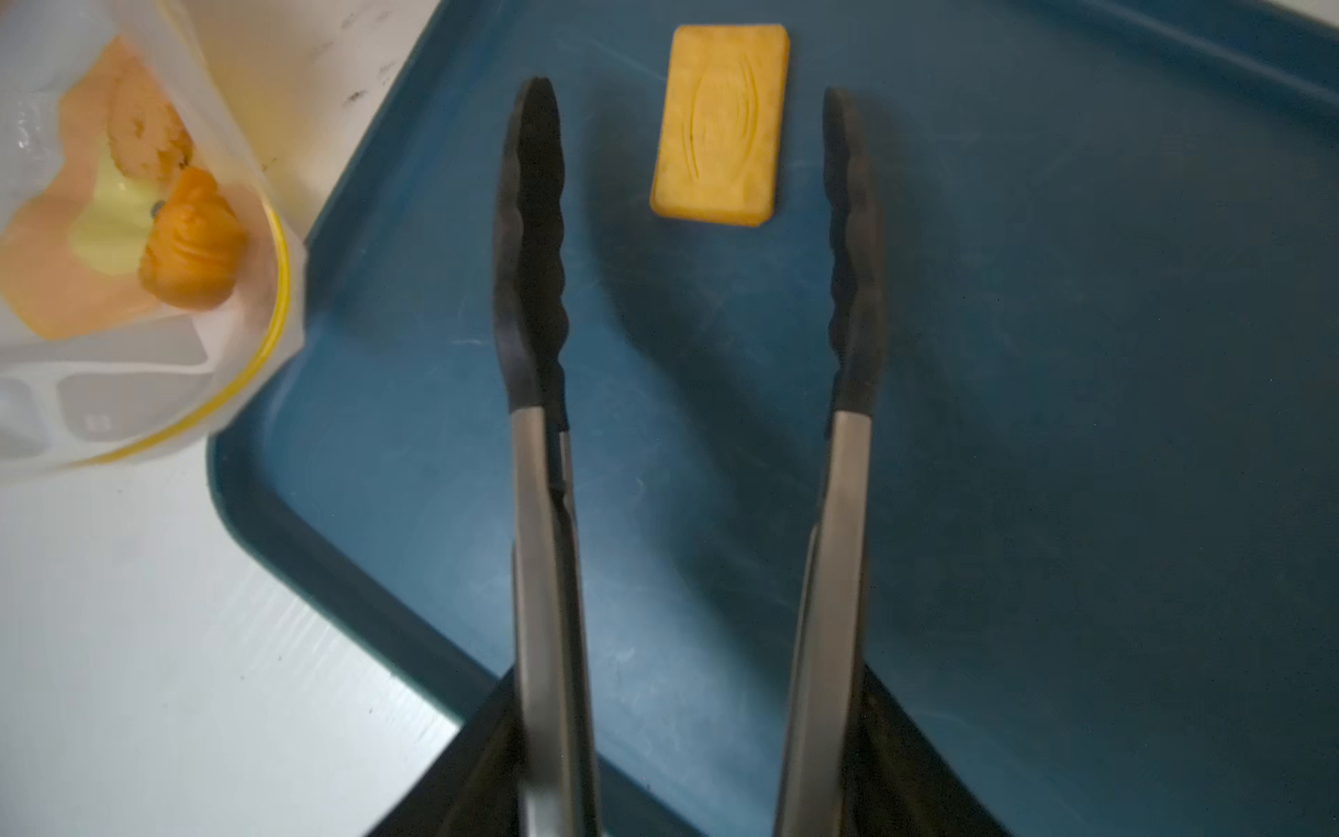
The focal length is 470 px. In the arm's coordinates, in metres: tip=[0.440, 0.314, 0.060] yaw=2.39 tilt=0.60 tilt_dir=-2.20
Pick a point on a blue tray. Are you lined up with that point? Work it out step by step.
Blue tray: pixel (1104, 492)
Spot straight below the gripper: (695, 620)
Error right in the picture ~ 0.111 m
Error up in the picture ~ 0.034 m
Picture right, in the arm's axes = (cos(yaw), sin(yaw)) = (cos(2.39), sin(2.39)) = (-0.731, 0.683)
Picture up, in the arm's axes = (-sin(yaw), cos(yaw)) = (-0.683, -0.731)
Move = error right * picture right + error up * picture up = 0.111 * (-0.731, 0.683) + 0.034 * (-0.683, -0.731) = (-0.104, 0.051) m
Target = tip + move = (0.440, 0.314) + (-0.104, 0.051) = (0.336, 0.365) m
Distance to move = sqrt((-0.104)**2 + 0.051**2) = 0.116 m
Lined up (within 0.02 m)? 0.116 >= 0.02, so no
